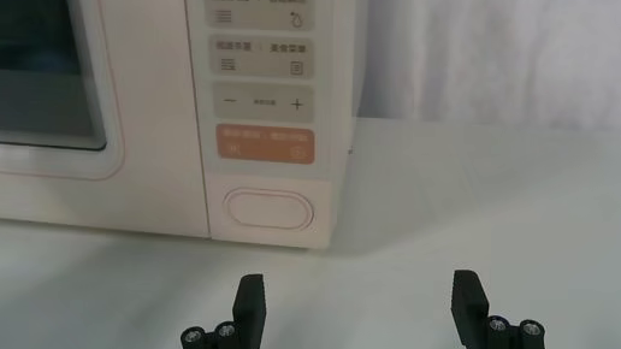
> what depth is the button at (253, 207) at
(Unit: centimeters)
roughly 30.1 centimeters
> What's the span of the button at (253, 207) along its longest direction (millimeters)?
roughly 58 millimeters
